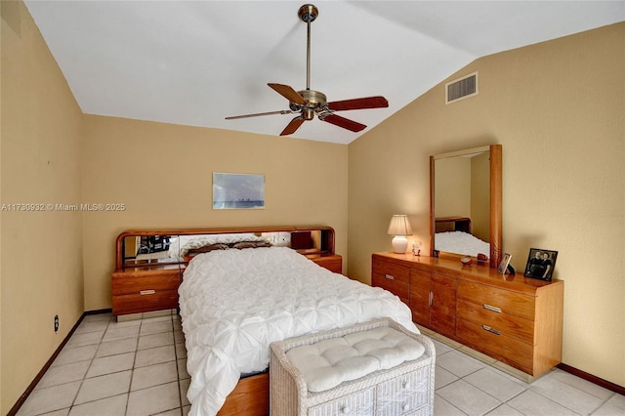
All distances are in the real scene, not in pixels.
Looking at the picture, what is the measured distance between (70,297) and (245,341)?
2.56 meters

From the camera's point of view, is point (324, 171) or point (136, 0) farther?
point (324, 171)

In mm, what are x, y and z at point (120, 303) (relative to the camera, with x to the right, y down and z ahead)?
(-2225, 1104, 3518)

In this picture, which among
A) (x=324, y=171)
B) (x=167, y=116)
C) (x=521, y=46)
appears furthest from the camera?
(x=324, y=171)

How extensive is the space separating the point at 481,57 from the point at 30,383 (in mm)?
4882

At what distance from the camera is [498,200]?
9.86 ft

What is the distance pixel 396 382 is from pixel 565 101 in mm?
2671

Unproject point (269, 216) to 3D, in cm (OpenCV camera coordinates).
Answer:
(-67, 13, 470)

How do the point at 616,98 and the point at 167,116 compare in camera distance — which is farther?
the point at 167,116

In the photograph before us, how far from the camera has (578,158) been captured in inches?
98.7

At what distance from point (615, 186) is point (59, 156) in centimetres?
478

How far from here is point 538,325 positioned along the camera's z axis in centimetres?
238

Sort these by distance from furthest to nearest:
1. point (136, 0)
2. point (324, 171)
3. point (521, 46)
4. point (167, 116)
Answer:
point (324, 171) > point (167, 116) > point (521, 46) > point (136, 0)

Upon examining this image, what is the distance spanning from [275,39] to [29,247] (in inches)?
101

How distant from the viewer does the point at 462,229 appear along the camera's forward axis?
11.1 feet

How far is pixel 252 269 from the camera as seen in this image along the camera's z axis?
138 inches

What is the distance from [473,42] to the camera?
2834mm

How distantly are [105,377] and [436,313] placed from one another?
3.06 metres

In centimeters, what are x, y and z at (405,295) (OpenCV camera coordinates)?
(109, 102, 354)

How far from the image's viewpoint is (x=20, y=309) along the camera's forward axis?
2117mm

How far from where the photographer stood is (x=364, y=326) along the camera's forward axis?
6.96ft

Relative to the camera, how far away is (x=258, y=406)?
185 cm
